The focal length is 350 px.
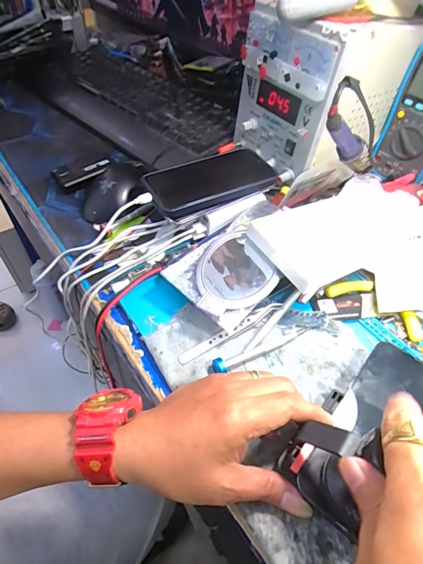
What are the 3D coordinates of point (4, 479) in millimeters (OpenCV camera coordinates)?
(-153, 146, 260)

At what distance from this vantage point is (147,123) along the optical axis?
1.896ft

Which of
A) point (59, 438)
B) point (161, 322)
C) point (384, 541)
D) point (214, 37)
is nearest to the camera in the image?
point (384, 541)

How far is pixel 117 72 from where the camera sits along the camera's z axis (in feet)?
2.316

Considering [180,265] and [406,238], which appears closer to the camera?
[180,265]

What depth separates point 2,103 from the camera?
26.13 inches

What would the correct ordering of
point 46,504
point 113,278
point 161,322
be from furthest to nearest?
point 46,504
point 113,278
point 161,322

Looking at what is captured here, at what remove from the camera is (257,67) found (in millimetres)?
452

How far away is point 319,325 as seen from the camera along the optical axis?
366mm

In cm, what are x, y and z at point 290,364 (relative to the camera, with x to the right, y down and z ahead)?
(7.6, 8.0, 34.3)

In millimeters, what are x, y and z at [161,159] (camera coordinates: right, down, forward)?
(-75, -185, 534)

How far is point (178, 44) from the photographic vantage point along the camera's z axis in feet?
2.395

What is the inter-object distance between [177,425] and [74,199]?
364 mm

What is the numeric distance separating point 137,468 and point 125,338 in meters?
0.140

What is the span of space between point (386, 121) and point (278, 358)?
15.53 inches

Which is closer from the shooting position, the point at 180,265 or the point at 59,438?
the point at 59,438

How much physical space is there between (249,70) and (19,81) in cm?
48.4

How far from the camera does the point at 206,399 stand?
0.878 feet

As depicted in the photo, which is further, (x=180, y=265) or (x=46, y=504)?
(x=46, y=504)

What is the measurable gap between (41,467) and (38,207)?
0.336m

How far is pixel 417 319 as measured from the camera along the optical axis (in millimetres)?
368

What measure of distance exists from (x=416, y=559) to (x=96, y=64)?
2.763 feet

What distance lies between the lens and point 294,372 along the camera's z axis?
1.108ft
